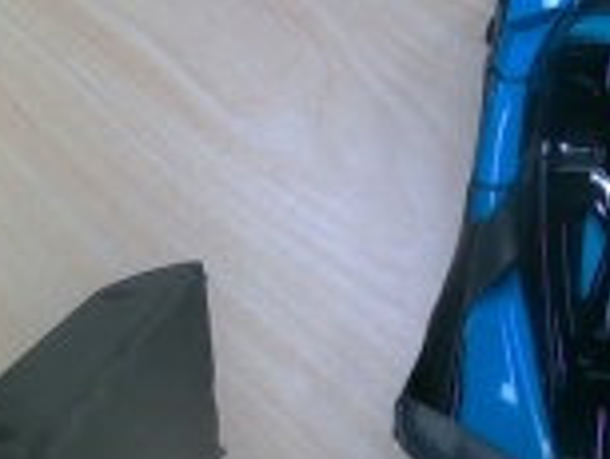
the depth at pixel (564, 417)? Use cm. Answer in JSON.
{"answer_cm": 12.4}
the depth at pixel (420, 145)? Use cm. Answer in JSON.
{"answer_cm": 19.3}
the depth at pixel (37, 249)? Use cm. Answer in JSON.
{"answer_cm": 20.7}
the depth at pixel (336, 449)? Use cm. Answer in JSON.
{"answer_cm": 16.3}
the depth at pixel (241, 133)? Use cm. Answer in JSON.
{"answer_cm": 20.9}
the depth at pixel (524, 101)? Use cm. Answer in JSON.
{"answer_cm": 15.9}
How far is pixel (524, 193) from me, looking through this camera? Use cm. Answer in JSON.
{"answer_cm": 14.5}
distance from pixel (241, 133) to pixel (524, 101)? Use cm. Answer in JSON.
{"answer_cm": 7.5}
